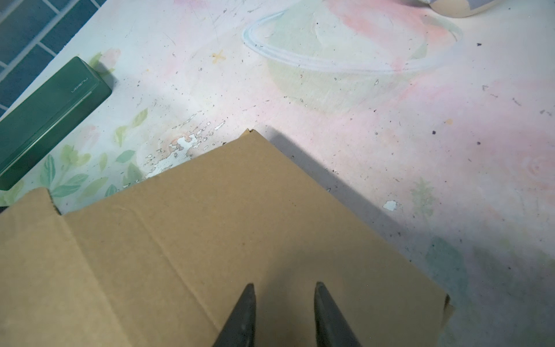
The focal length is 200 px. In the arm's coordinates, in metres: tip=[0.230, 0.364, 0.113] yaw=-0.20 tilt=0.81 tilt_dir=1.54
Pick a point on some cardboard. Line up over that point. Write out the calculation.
Cardboard: at (133, 271)
Going straight down, the gripper lands at: (287, 285)
Gap right in the image: about -0.077 m
Gap up in the image: about 0.009 m
Image right, in the arm's axes = (cos(yaw), sin(yaw)) = (cos(-0.20), sin(-0.20)) = (0.980, -0.199)
Image up, in the arm's axes = (-sin(yaw), cos(yaw)) = (0.199, 0.980)
Move = gap right * image right + gap up * image up = -0.077 * (0.980, -0.199) + 0.009 * (0.199, 0.980) = (-0.074, 0.024) m
New position = tip + move = (0.230, 0.364) + (-0.074, 0.024) = (0.156, 0.388) m
Length of the move = sqrt((-0.074)^2 + 0.024^2) = 0.078 m
Lined up already (within 0.02 m)? 0.078 >= 0.02, so no
